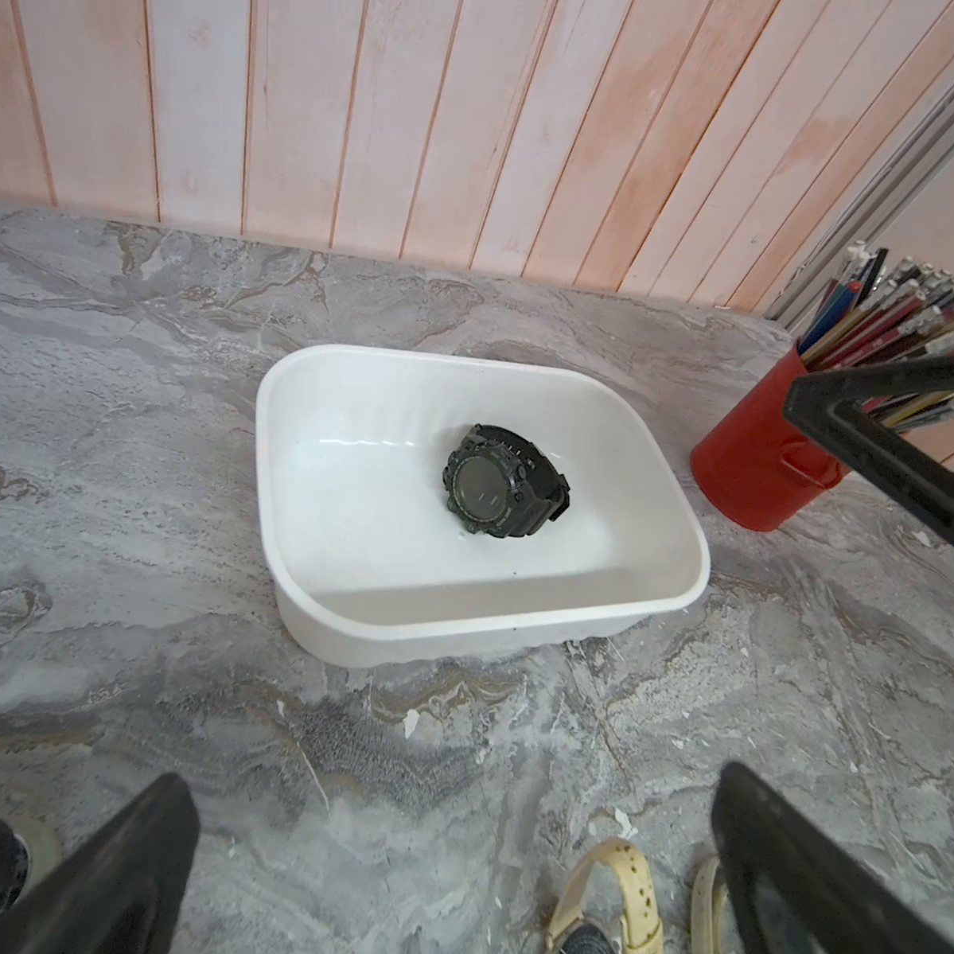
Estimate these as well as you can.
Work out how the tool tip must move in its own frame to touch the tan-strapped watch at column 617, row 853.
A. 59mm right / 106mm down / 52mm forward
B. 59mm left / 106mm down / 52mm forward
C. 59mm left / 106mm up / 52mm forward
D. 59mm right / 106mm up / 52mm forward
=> A.
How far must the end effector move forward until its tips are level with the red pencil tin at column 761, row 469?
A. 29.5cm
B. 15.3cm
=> A.
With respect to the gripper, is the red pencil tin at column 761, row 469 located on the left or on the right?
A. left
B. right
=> B.
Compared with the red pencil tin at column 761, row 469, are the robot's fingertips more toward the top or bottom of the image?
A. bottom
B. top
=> A.
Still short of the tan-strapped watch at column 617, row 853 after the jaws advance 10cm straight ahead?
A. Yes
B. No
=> B.
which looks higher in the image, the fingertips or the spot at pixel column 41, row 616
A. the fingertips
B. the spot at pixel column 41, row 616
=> B.
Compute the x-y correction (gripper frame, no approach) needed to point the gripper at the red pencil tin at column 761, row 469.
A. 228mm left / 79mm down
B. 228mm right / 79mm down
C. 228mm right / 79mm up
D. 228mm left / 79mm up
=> B.
